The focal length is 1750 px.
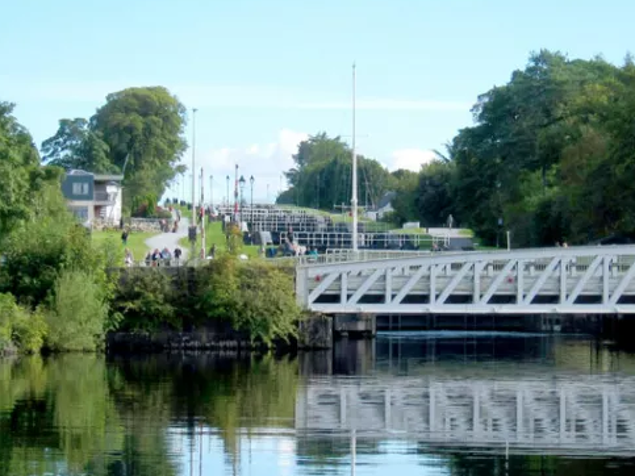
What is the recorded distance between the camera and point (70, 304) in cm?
6512

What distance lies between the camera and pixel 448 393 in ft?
153

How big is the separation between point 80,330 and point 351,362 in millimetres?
10358

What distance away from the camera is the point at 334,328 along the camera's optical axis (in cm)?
7966

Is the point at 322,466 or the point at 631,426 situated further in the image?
the point at 631,426

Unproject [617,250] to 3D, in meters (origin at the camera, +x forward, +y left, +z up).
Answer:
(72.02, -12.37, -0.52)

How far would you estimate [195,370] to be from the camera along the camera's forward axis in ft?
187

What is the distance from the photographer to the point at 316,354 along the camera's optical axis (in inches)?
2718

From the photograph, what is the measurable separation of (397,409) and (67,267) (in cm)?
2796

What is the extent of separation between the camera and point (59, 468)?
2697 centimetres

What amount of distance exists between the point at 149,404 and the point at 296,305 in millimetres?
30656

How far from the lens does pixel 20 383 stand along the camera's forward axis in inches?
1858

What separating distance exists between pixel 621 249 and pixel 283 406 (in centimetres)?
3322

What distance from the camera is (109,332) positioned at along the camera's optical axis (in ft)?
227

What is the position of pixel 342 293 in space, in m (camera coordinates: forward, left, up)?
(73.64, -1.05, -2.36)

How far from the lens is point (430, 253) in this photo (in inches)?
2947

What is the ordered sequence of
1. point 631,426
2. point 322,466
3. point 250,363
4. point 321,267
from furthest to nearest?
point 321,267 → point 250,363 → point 631,426 → point 322,466

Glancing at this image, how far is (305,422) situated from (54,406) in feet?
19.9

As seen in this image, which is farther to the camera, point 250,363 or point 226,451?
point 250,363

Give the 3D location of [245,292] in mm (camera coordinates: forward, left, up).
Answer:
(69970, 2896, -2185)

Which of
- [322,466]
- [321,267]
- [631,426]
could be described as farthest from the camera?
[321,267]

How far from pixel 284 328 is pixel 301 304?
202 centimetres

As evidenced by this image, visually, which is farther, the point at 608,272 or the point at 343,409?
the point at 608,272
